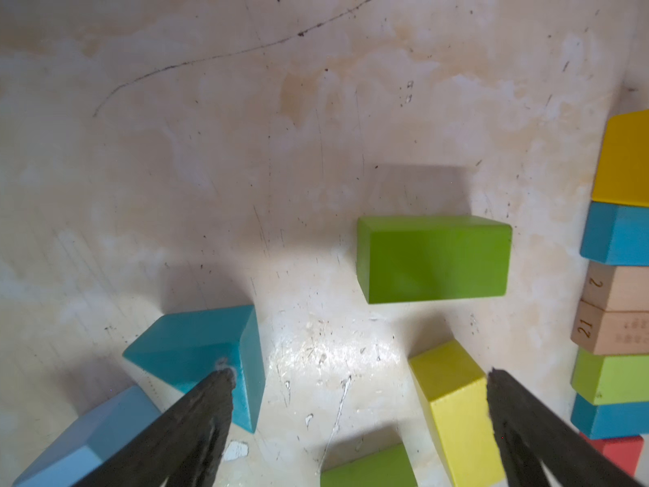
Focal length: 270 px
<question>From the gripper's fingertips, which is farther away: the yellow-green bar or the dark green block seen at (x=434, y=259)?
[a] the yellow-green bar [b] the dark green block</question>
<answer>a</answer>
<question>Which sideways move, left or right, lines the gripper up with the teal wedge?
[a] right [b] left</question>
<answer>b</answer>
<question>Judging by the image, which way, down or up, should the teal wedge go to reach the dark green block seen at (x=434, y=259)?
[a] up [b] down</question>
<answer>a</answer>
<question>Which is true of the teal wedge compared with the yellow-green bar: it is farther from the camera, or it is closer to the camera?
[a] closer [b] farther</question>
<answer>a</answer>
